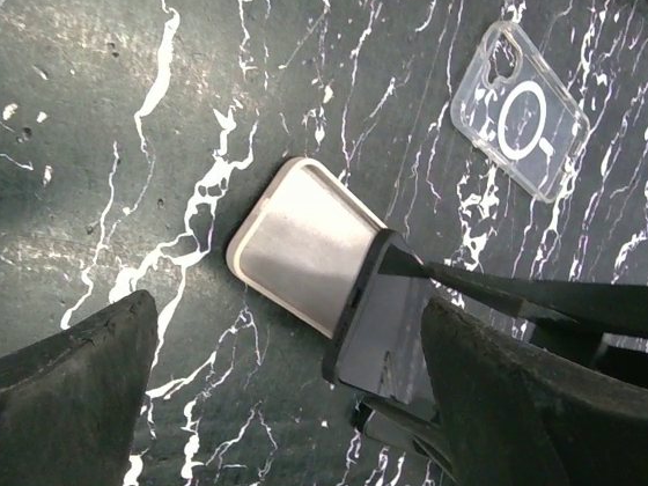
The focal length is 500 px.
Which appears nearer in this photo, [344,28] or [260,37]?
[260,37]

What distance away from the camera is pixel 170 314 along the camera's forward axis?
256 mm

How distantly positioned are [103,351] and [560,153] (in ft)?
1.326

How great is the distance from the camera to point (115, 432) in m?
0.110

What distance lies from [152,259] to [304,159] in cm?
9.6

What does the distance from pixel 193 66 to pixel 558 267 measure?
14.89 inches

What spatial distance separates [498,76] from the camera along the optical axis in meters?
0.347

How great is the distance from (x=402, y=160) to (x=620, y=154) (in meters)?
0.276

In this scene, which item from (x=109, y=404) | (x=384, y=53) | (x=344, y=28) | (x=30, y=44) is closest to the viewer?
(x=109, y=404)

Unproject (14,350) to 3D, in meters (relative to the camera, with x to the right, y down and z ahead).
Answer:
(-0.139, 0.048, 0.215)

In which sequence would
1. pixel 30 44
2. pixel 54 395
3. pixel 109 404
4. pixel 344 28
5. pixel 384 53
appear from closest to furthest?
1. pixel 54 395
2. pixel 109 404
3. pixel 30 44
4. pixel 344 28
5. pixel 384 53

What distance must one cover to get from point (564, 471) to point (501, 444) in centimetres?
2.1

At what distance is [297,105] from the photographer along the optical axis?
0.265 m

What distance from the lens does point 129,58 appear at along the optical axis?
210 mm

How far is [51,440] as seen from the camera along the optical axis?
0.266 ft

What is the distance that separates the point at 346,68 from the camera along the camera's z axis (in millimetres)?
276

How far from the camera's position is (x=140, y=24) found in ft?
0.685

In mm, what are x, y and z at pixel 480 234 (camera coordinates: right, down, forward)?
(118, -7, 386)

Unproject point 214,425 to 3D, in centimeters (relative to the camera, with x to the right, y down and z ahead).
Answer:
(-6.5, 10.8, 29.2)

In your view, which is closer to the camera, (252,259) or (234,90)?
(234,90)

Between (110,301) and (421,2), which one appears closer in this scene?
(110,301)

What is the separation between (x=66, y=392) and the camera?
87mm

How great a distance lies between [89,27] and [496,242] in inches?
12.60
